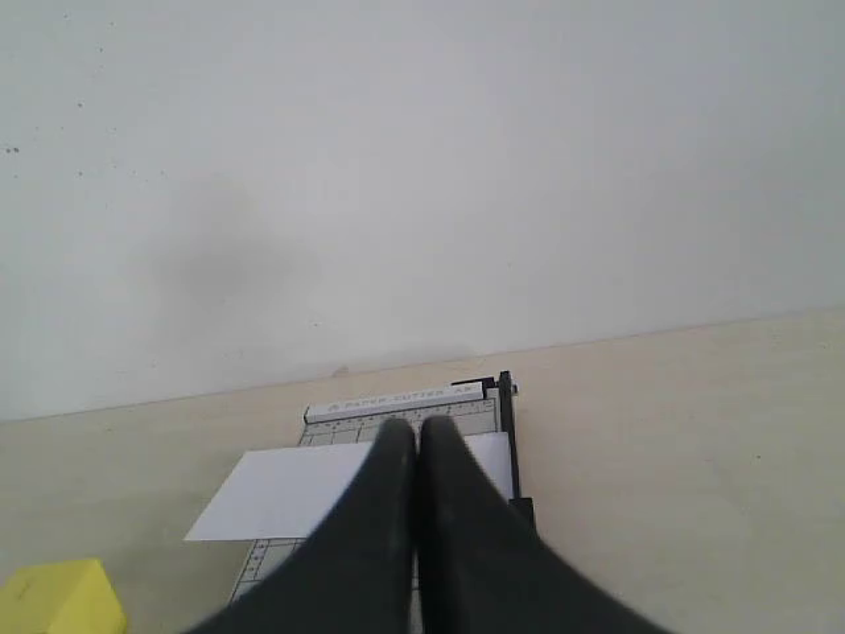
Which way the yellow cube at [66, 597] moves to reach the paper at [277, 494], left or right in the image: right.
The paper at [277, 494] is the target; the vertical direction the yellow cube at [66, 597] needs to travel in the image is up.
